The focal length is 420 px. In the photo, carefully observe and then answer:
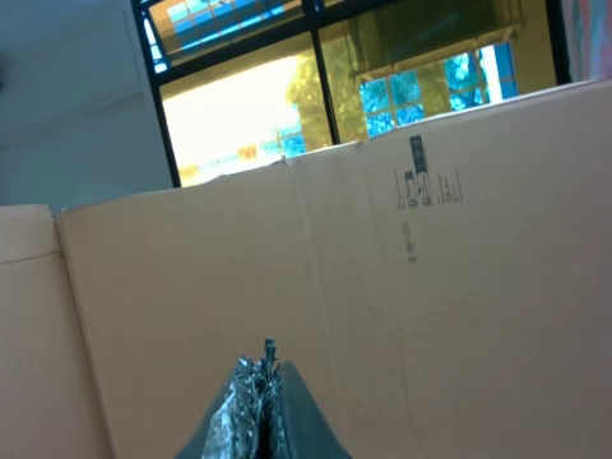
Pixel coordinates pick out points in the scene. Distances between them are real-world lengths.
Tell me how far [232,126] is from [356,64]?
37.57 inches

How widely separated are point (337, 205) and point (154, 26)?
9.224 feet

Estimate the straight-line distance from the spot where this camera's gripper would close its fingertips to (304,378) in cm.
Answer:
84.4

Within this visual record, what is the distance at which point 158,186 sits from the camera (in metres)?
3.07

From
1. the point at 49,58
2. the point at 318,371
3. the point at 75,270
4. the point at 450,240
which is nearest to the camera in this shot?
the point at 450,240

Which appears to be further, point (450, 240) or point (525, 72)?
point (525, 72)

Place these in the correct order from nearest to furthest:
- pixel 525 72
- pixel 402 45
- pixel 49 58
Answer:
pixel 525 72, pixel 402 45, pixel 49 58

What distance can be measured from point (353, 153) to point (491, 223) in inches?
10.53

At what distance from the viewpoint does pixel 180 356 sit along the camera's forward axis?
99.2 centimetres

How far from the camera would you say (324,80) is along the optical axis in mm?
2685

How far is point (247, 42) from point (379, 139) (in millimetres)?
2320

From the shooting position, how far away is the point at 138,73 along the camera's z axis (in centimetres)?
292.4

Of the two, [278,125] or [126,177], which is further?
[126,177]

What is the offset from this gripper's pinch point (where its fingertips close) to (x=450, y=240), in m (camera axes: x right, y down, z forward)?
(0.262, -0.015, 0.659)

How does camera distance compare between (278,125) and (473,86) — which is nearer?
(473,86)

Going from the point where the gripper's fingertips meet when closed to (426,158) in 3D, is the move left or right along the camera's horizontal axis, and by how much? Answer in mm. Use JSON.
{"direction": "right", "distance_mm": 218}

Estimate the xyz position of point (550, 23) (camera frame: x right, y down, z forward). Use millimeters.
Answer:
(1240, -1051, 2196)

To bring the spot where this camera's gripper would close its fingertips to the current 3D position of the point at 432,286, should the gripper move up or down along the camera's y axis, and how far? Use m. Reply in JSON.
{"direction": "down", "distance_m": 0.069}

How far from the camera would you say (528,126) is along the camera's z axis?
687 mm

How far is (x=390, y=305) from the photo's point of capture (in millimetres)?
807

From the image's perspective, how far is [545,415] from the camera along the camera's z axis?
0.75 meters

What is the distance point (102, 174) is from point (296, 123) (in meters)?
1.62

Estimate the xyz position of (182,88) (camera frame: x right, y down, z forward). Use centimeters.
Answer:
(-91.3, -104.5, 299.3)

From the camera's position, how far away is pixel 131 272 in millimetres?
1005

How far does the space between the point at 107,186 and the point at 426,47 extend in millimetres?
2507

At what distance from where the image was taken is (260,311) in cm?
90.0

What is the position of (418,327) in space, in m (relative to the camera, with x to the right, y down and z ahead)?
(0.210, 0.183, 0.796)
